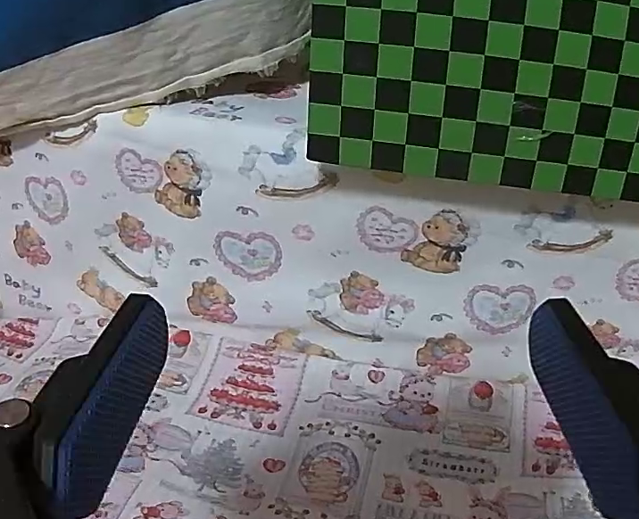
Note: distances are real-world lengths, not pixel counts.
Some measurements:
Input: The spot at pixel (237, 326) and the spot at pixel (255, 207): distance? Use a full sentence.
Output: The spot at pixel (237, 326) and the spot at pixel (255, 207) sit about 8.1 centimeters from each other.
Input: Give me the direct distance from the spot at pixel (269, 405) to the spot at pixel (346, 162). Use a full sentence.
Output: Measured in 3D, the distance from the spot at pixel (269, 405) to the spot at pixel (346, 162) is 14.3 centimeters.
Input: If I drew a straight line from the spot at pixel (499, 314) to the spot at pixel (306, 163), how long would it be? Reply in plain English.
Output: Straight-line distance, the spot at pixel (499, 314) to the spot at pixel (306, 163): 12.4 centimeters.
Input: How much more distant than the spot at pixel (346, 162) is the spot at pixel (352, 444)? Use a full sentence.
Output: Subtracting the depth of the spot at pixel (346, 162) from that of the spot at pixel (352, 444) gives 4.4 centimeters.
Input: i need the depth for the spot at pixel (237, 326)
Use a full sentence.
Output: The spot at pixel (237, 326) has a depth from the camera of 31.2 centimeters.
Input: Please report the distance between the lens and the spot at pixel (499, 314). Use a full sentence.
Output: In this image, the depth of the spot at pixel (499, 314) is roughly 27.1 centimeters.
